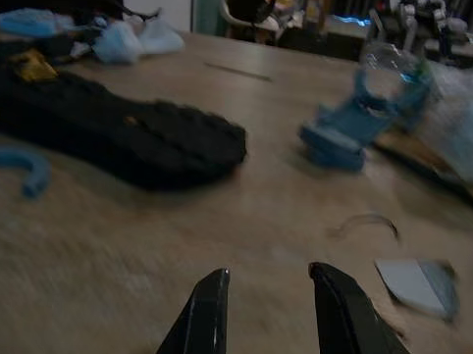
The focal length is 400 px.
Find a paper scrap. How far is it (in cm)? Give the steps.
Pixel: (420, 284)
Opposite edges: (387, 286), (455, 291)
Apparent span = √((455 - 387)² + (291 - 286)²) = 68 px
Actual span ≈ 3.5 cm
Distance = focal length × actual span / apparent span = 400 × 3.5 / 68 = 20.6 cm
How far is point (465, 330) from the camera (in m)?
0.174
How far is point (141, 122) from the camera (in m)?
0.266
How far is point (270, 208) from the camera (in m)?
0.240
